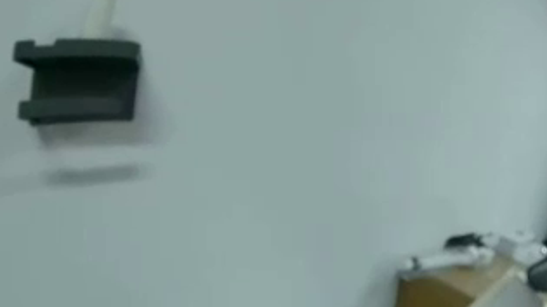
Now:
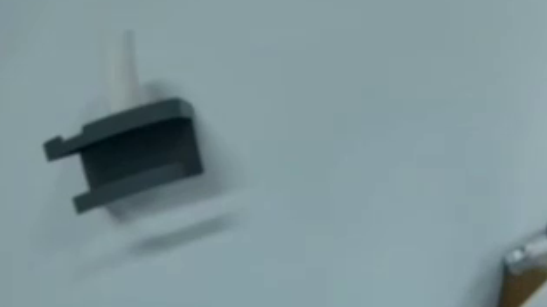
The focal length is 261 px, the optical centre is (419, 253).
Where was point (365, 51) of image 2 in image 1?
[300, 52]
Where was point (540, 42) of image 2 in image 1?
[455, 81]
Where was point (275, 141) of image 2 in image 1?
[203, 108]
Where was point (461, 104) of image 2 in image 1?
[373, 117]
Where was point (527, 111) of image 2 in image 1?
[433, 137]
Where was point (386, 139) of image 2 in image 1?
[301, 131]
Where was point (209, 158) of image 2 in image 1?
[141, 107]
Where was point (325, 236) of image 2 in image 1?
[229, 207]
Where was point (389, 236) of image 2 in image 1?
[290, 221]
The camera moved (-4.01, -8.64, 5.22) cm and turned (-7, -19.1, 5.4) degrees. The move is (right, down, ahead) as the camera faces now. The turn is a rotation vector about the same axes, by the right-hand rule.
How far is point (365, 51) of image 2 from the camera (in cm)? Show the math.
In image 1: (300, 52)
Lens distortion: too large to triangulate
Estimated depth ≈ 35.4 cm
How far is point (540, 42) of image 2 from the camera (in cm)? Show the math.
In image 1: (455, 81)
Lens distortion: too large to triangulate
Estimated depth ≈ 56.4 cm
